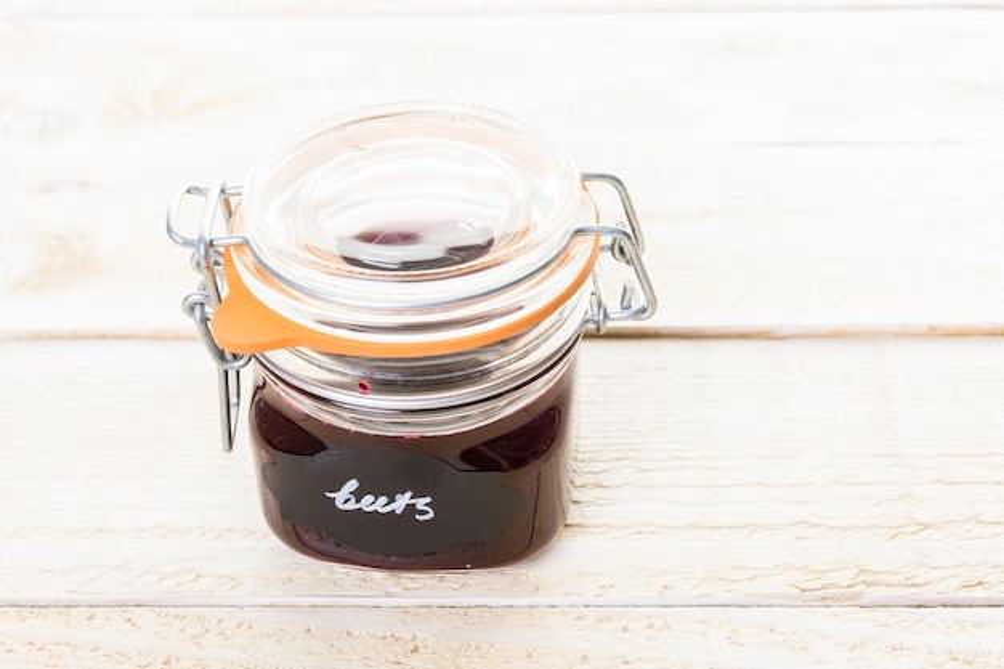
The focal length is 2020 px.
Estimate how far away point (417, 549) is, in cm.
54.1
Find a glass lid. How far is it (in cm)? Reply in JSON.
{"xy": [409, 230], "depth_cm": 52.0}
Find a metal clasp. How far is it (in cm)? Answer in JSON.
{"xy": [212, 287], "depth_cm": 51.4}
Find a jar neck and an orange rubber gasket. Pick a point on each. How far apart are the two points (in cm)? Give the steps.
Jar neck: at (429, 381), depth ≈ 50.8 cm
Orange rubber gasket: at (281, 331), depth ≈ 49.4 cm
Gap across the image ≈ 3.8 cm
Depth gap = 50.8 − 49.4 = 1.4 cm
Straight-line distance = √(gap across the image² + depth gap²) = √(3.8² + 1.4²) = 4.0 cm
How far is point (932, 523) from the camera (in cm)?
56.8
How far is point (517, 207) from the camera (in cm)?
52.7
